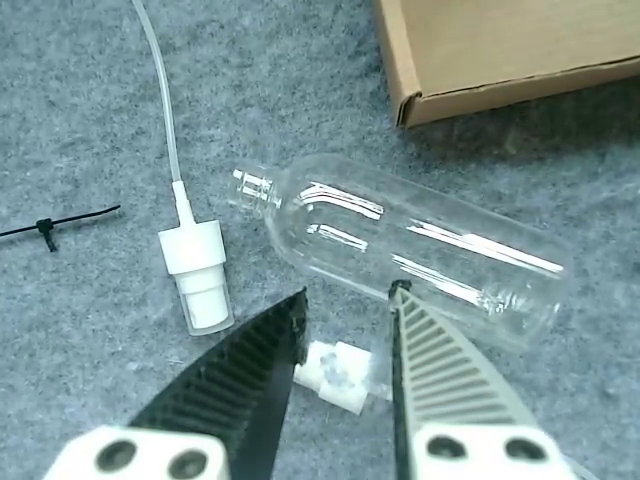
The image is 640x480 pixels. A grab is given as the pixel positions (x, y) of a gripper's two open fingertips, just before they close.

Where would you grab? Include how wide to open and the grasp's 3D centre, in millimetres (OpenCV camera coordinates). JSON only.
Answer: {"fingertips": [[150, 264], [258, 250]], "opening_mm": 45, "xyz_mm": [-46, 7, 178]}

